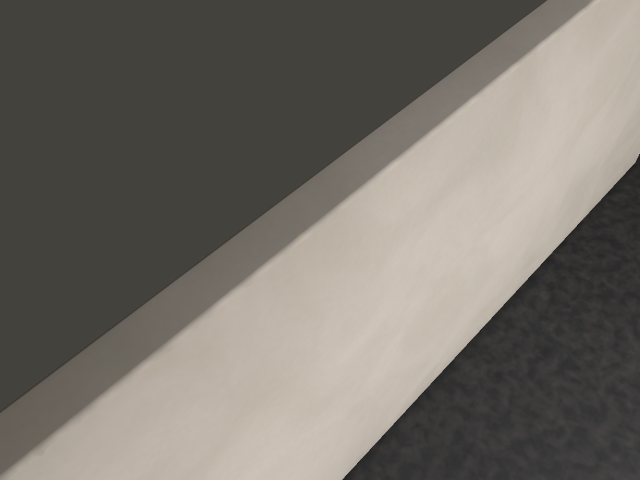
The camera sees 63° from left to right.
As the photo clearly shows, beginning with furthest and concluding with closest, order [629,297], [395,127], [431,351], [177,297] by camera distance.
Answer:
[629,297], [431,351], [395,127], [177,297]

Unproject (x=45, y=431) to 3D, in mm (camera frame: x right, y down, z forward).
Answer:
(-369, 257, 699)

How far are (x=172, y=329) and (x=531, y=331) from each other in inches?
67.98

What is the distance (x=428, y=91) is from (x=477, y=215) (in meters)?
0.451

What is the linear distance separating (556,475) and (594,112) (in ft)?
3.974

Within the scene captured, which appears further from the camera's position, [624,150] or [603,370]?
[624,150]

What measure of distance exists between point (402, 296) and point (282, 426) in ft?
1.403

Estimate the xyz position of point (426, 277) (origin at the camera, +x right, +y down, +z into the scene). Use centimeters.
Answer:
(27.9, 9.8, 136.5)

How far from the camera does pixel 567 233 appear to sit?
7.685ft

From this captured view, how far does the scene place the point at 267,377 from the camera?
103.0 centimetres

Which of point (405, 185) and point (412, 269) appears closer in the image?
point (405, 185)

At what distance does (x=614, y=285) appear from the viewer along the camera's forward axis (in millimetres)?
2193

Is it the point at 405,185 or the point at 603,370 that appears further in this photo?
the point at 603,370

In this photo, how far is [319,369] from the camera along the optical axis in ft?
3.900

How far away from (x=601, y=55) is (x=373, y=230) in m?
0.913

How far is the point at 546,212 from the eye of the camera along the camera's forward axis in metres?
1.886

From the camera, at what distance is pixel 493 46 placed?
3.731ft

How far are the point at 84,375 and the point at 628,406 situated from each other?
6.188ft

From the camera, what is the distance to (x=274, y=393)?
109.0 centimetres

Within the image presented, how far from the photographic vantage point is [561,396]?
1.930 meters

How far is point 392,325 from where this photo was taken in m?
1.374

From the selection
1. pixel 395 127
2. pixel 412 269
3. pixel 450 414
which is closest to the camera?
pixel 395 127

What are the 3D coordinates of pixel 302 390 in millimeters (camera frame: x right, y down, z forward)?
(-40, 342, 1183)
